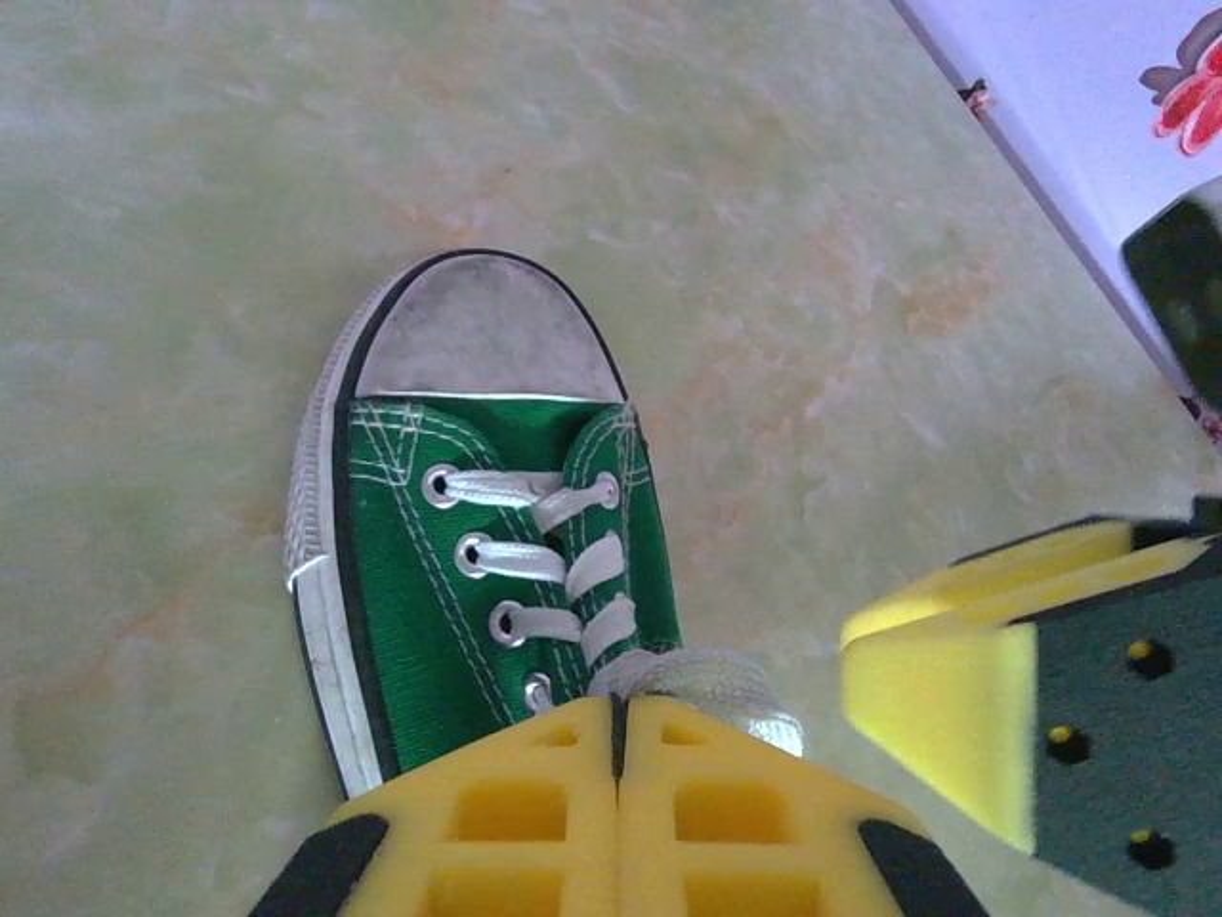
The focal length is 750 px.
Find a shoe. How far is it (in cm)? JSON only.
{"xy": [478, 564], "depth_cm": 16.5}
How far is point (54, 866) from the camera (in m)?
0.132
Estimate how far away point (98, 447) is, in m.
0.165
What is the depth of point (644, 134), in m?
0.335
